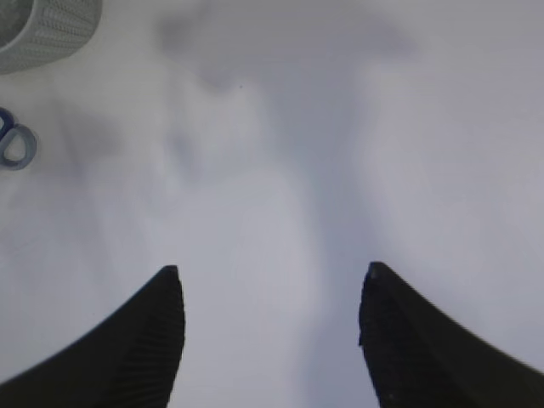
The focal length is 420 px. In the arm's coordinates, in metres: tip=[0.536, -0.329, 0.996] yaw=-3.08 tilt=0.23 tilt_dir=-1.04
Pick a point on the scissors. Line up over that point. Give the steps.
Scissors: at (10, 131)
Where the gripper would land: (291, 164)
Offset right in the picture ≈ -0.210 m
Offset up in the picture ≈ 0.023 m
Picture right, in the arm's axes = (cos(yaw), sin(yaw)) = (cos(-3.08), sin(-3.08)) = (-0.998, -0.062)
Picture up, in the arm's axes = (-sin(yaw), cos(yaw)) = (0.062, -0.998)
Move = offset right × picture right + offset up × picture up = -0.210 × (-0.998, -0.062) + 0.023 × (0.062, -0.998) = (0.211, -0.010) m
New position = tip + move = (0.536, -0.329) + (0.211, -0.010) = (0.747, -0.339) m
Length of the move = √(0.211² + (-0.010)²) = 0.211 m
Lined up to begin with (within 0.02 m)? 0.211 ≥ 0.02, so no
